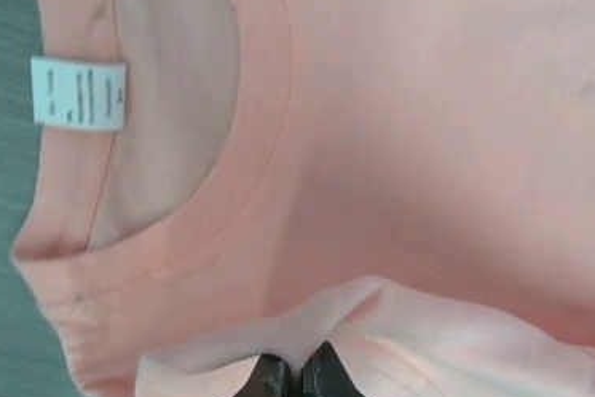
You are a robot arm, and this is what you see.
Query: Which way, left or right, should you tell someone standing in front of the camera and facing it to turn so the cloth at (479, 137) is straight ahead?
Result: Left.
Query: To protect a centred gripper from the cloth at (479, 137), on which side should a bumper pad go, left or right?
Result: Right.
